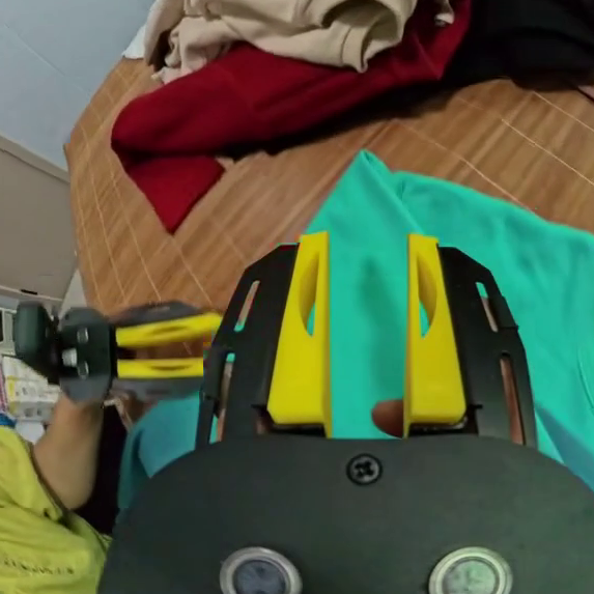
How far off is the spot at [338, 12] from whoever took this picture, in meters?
Maybe 0.186 m.

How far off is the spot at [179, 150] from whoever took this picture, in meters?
Maybe 0.391 m.

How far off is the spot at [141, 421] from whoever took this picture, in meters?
Maybe 0.383 m.

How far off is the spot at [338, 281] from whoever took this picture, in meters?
Maybe 0.260 m.

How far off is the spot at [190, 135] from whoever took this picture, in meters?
Maybe 0.355 m.

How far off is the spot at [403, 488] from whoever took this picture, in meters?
Maybe 0.046 m.

